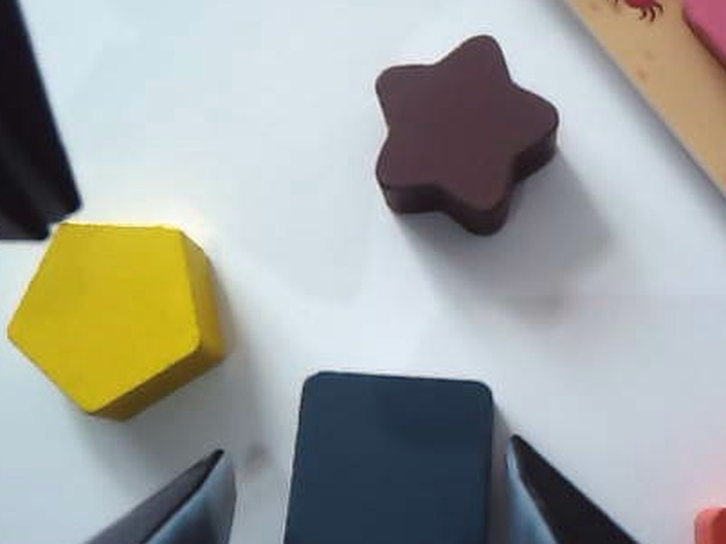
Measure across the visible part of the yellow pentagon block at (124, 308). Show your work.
Physical size ≈ 3.4 cm
Endpoints: (54, 382), (190, 240)
Apparent size = √((190 − 54)² + (382 − 240)²) = 197 px
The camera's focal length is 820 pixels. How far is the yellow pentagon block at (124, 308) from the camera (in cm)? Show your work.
Depth = focal length × physical size / apparent size = 820 × 3.4 / 197 = 14.2 cm
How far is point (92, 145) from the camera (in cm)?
16.8
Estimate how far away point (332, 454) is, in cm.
13.6
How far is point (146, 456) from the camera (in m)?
0.154
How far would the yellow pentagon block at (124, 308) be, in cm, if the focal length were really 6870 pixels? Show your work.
Depth = focal length × physical size / apparent size = 6870 × 3.4 / 197 = 118.6 cm
